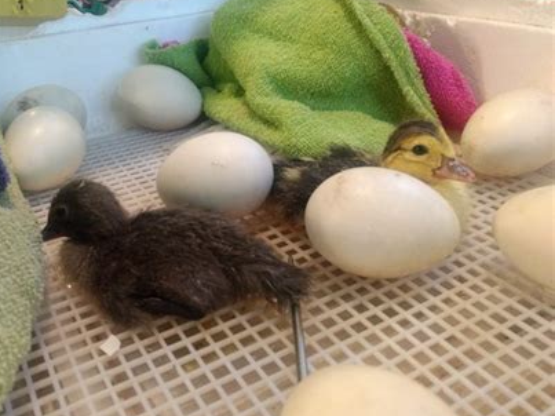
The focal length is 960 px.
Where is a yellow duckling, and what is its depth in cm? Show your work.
Pixel: (398, 154)
Edge pixels: (274, 179), (470, 168)
Apparent size = sqrt((470 - 274)^2 + (179 - 168)^2) = 196 px
Real size: about 9.1 cm
Depth = focal length * real size / apparent size = 960 * 9.1 / 196 = 44.6 cm
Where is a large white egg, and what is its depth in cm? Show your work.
Pixel: (380, 223)
Edge pixels: (306, 212), (459, 234)
Apparent size = sqrt((459 - 306)^2 + (234 - 212)^2) = 155 px
Real size: about 6.4 cm
Depth = focal length * real size / apparent size = 960 * 6.4 / 155 = 39.6 cm
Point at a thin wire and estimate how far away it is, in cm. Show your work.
Pixel: (299, 340)
Edge pixels: (295, 300), (302, 379)
Apparent size = sqrt((302 - 295)^2 + (379 - 300)^2) = 79 px
Real size: about 3.0 cm
Depth = focal length * real size / apparent size = 960 * 3.0 / 79 = 36.5 cm
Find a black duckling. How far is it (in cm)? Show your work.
Pixel: (161, 258)
Edge pixels: (43, 230), (305, 291)
Apparent size = sqrt((305 - 43)^2 + (291 - 230)^2) = 269 px
Real size: about 11.1 cm
Depth = focal length * real size / apparent size = 960 * 11.1 / 269 = 39.6 cm
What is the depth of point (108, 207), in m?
0.417
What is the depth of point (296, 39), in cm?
55.5
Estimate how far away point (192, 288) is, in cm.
38.5
